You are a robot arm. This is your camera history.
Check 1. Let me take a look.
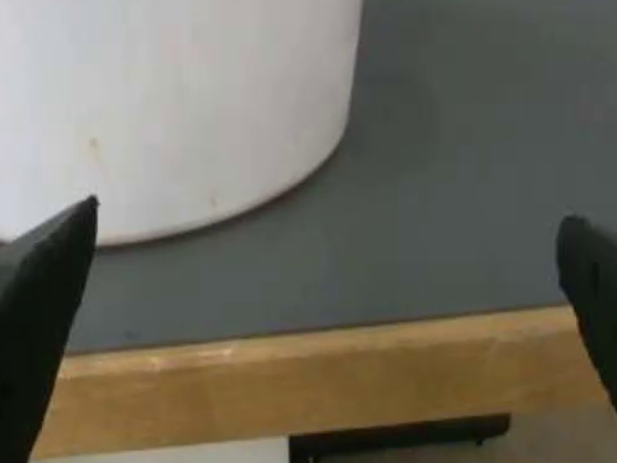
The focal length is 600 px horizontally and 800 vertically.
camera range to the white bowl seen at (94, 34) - 172 mm
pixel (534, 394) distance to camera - 184 mm
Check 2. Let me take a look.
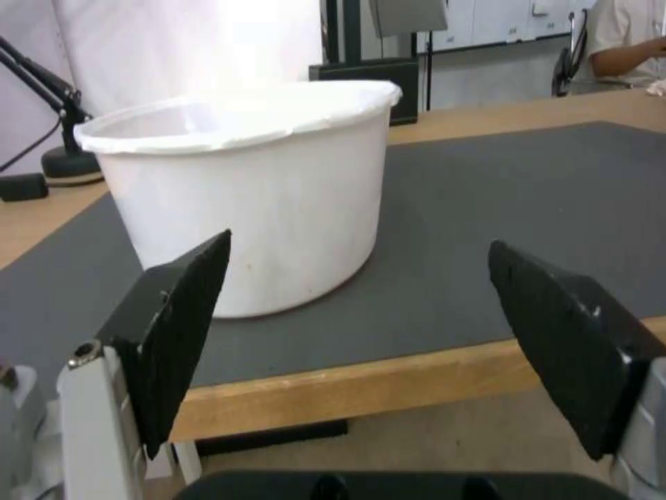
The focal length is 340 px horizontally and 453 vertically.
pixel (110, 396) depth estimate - 67 mm
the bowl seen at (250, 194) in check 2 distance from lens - 186 mm
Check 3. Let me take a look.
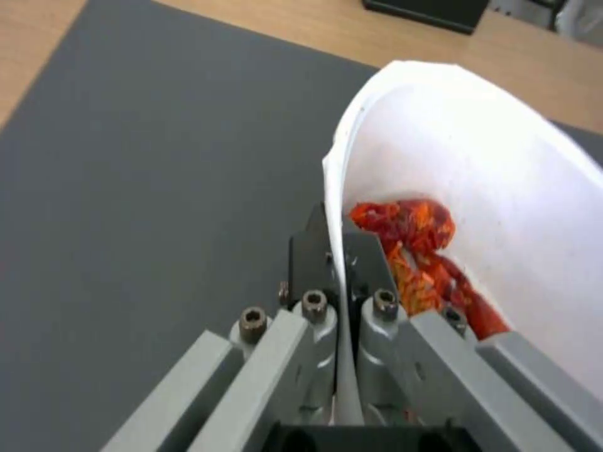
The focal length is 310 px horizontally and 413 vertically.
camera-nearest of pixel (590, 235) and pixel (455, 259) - Pixel (590, 235)
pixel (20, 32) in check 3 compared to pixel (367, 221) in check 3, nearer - Pixel (367, 221) in check 3
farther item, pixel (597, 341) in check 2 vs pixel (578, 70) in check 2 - Pixel (578, 70) in check 2
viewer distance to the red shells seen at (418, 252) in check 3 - 203 mm
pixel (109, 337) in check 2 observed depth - 80 mm
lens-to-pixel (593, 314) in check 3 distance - 178 mm
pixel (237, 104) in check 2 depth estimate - 364 mm
